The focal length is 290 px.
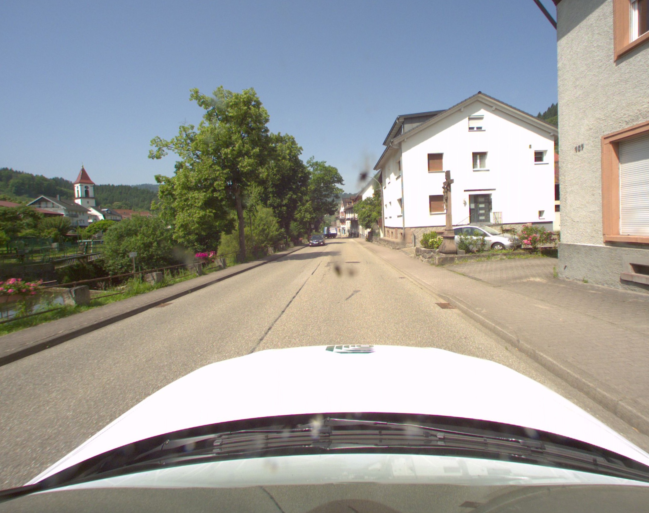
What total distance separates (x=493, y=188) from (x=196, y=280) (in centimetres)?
1982

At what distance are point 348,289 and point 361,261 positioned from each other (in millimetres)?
7866

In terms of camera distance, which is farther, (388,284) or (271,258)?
(271,258)

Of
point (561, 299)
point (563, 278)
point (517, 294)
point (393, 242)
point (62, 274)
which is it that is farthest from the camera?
point (62, 274)

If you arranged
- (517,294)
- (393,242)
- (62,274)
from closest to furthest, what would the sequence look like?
(517,294)
(393,242)
(62,274)

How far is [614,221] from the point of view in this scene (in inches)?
225

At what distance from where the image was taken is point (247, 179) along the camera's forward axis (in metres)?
16.5

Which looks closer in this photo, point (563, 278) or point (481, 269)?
point (563, 278)

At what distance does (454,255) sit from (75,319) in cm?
1179

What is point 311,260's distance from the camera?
17871 mm

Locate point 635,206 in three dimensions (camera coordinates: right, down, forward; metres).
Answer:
(6.17, -0.97, 5.35)

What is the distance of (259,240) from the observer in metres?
27.9

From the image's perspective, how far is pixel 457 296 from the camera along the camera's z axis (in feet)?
20.7

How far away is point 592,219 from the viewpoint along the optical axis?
6164mm

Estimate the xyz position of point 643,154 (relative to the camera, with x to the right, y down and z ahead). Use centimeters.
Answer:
(610, -191, 507)

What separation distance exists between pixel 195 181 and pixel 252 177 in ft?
9.47

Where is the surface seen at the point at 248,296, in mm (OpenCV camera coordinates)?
(-1968, 1011, 8015)

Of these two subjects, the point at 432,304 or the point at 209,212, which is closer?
the point at 432,304

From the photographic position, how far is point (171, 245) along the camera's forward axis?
30738mm

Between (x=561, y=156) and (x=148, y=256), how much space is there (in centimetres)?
3209

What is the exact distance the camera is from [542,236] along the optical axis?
1171 centimetres

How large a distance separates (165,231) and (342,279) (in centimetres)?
2871

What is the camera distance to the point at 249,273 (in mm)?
13161
